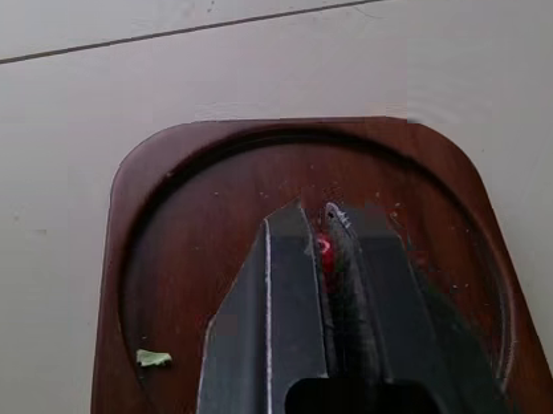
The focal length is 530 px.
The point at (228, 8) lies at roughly 209 mm from the camera.
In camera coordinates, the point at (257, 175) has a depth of 152 mm.
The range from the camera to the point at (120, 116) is 171 mm.
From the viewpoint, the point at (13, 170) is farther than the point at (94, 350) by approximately 29 mm.
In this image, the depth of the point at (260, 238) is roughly 87 mm.
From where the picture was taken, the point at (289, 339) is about 63 mm away.
